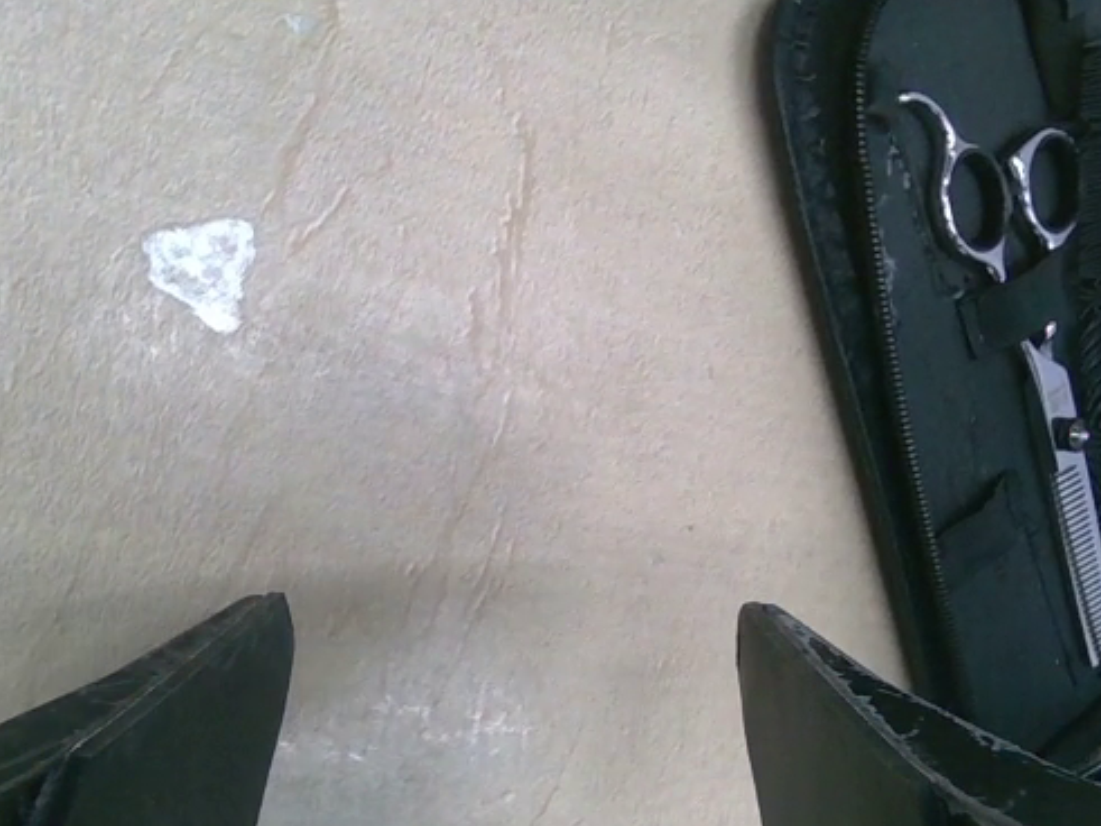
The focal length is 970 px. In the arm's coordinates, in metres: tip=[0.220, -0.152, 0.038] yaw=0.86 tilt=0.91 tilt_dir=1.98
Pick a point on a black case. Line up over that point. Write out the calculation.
Black case: pixel (947, 12)
Going straight down, the gripper lands at: (437, 591)
Error right in the image ≈ 0.116 m
Error up in the image ≈ 0.122 m
Image right, in the arm's axes = (cos(yaw), sin(yaw)) = (cos(0.86), sin(0.86)) = (0.652, 0.758)
Image up, in the arm's axes = (-sin(yaw), cos(yaw)) = (-0.758, 0.652)
Move = error right · image right + error up · image up = 0.116 · (0.652, 0.758) + 0.122 · (-0.758, 0.652) = (-0.017, 0.167) m
New position = tip + move = (0.220, -0.152) + (-0.017, 0.167) = (0.203, 0.015) m
Length of the move = √((-0.017)² + 0.167²) = 0.168 m
Already lined up (within 0.02 m)? 0.168 ≥ 0.02, so no
